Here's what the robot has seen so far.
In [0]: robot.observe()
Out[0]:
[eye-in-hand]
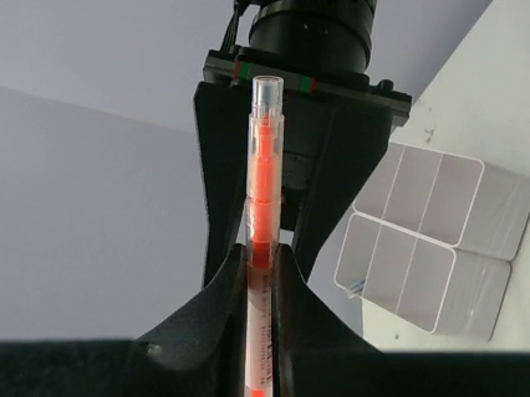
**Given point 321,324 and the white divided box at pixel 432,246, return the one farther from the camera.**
white divided box at pixel 432,246

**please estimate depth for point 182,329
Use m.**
0.085

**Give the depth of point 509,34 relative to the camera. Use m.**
0.596

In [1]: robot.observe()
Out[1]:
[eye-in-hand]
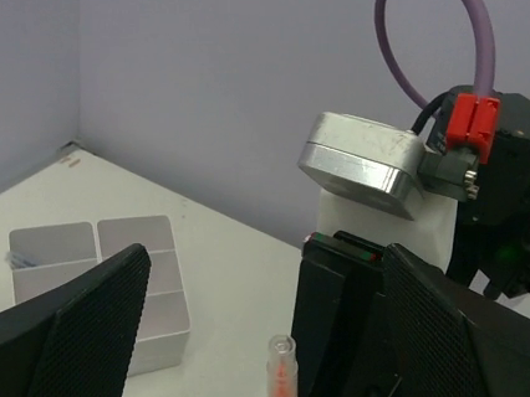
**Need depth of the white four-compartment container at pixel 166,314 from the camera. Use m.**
0.609

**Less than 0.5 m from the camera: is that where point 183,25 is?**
Nope.

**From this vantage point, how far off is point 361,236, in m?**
0.206

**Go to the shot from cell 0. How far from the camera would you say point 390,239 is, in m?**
0.568

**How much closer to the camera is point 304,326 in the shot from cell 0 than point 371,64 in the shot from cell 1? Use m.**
0.620

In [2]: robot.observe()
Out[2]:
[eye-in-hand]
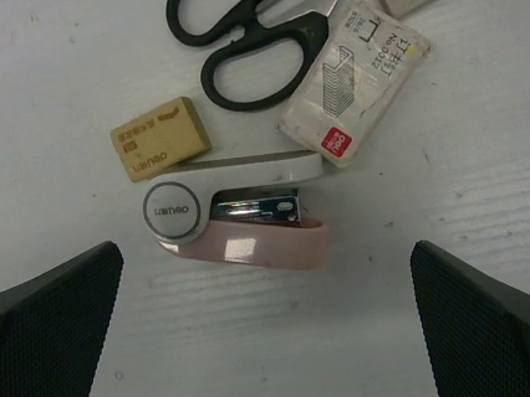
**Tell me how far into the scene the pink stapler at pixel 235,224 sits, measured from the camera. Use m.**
0.171

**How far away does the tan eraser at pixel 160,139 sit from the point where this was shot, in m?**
0.182

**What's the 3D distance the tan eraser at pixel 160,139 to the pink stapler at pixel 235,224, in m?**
0.043

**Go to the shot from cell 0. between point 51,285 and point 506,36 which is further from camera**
point 51,285

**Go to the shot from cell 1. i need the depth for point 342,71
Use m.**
0.726

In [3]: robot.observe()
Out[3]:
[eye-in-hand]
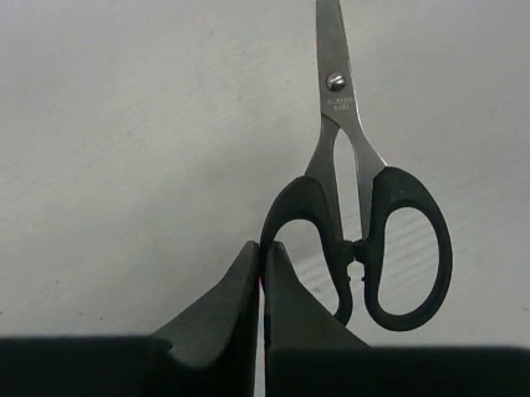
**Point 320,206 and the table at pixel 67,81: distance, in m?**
0.121

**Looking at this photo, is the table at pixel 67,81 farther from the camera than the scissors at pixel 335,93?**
Yep.

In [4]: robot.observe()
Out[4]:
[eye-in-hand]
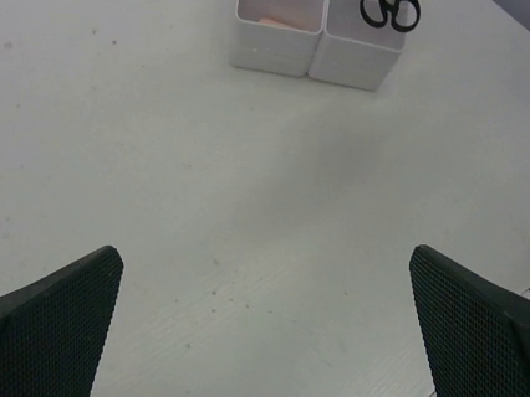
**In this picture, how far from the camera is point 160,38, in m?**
0.565

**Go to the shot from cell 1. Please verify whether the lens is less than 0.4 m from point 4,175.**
Nope.

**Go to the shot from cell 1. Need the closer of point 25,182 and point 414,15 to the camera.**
point 414,15

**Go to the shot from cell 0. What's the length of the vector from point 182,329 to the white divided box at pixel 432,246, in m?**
0.488

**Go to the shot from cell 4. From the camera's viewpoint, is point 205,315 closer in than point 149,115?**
Yep.

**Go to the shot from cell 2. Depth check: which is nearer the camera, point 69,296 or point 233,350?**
point 69,296

